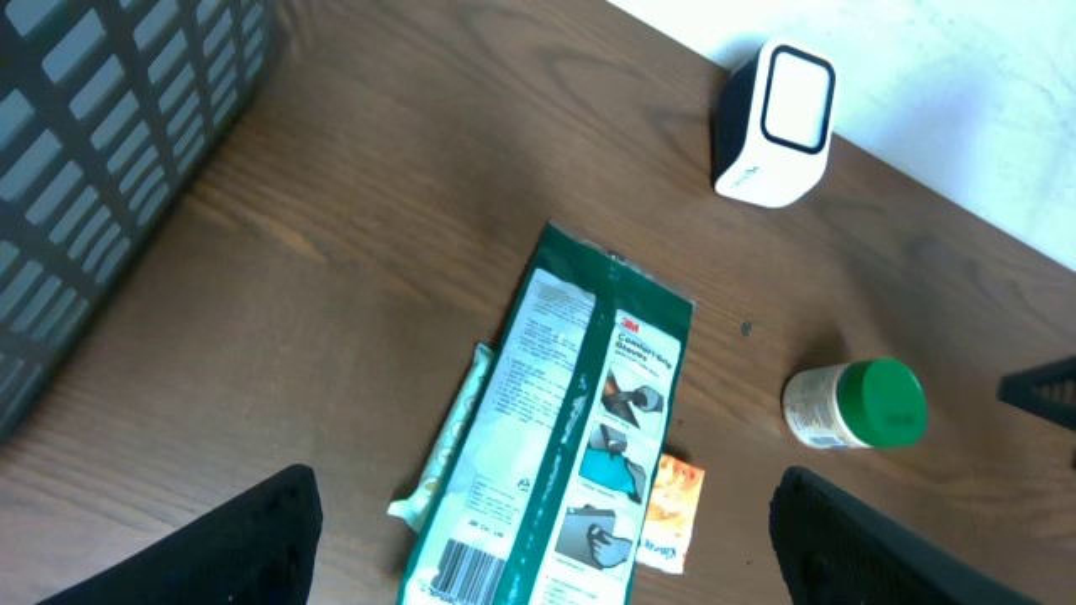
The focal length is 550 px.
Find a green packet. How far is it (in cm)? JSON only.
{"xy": [532, 528], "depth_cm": 32.6}
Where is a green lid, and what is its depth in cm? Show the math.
Pixel: (880, 389)
Edge pixels: (881, 360), (881, 446)
Apparent size = 446 - 360 = 86 px
Actual size: about 6.3 cm
Distance from the camera = focal length * actual size / apparent size = 550 * 6.3 / 86 = 40.3 cm
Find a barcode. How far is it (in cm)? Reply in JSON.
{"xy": [468, 568], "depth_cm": 30.8}
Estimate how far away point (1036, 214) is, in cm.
62.9
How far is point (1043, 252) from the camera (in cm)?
68.2
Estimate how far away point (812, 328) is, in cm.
51.0
